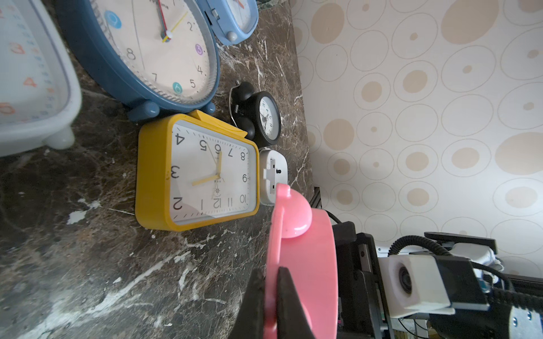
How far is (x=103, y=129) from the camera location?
150mm

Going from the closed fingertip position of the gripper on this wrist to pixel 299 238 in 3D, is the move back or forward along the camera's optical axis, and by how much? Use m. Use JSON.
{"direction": "forward", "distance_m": 0.021}

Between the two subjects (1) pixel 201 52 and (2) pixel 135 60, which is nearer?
(2) pixel 135 60

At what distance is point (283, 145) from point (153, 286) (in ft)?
1.186

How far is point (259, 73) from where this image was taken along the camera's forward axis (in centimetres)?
38.3

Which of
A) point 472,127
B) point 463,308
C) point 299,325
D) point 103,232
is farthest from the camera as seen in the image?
point 472,127

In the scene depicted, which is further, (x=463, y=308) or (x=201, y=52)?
(x=201, y=52)

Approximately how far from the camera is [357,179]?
0.686 meters

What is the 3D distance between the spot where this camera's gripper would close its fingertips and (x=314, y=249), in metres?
0.033

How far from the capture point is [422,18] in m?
0.514

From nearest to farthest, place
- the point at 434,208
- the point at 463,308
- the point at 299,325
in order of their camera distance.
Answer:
1. the point at 299,325
2. the point at 463,308
3. the point at 434,208

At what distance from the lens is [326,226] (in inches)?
4.95

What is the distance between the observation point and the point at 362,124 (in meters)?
0.638

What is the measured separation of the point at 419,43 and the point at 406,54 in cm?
3.3

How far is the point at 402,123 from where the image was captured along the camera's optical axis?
1.938 feet

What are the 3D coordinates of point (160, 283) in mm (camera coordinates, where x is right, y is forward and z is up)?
(-105, 182, -103)

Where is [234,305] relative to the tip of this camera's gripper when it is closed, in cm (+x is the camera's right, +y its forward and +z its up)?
(-5.1, 17.9, -13.4)

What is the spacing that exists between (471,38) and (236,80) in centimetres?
62.1

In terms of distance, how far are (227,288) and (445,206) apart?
0.694m

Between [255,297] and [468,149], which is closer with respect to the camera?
[255,297]

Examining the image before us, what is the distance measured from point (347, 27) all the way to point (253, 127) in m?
0.550

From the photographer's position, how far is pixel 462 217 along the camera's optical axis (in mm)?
579

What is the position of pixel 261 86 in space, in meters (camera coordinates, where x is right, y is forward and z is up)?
(-0.016, 0.386, 0.158)

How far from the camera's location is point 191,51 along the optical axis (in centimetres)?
19.5

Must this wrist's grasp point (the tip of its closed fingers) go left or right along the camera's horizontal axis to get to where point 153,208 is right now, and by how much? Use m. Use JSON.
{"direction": "left", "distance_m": 0.094}

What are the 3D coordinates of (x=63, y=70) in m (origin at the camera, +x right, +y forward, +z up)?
(-0.110, 0.102, 0.050)

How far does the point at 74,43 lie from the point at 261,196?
24.6cm
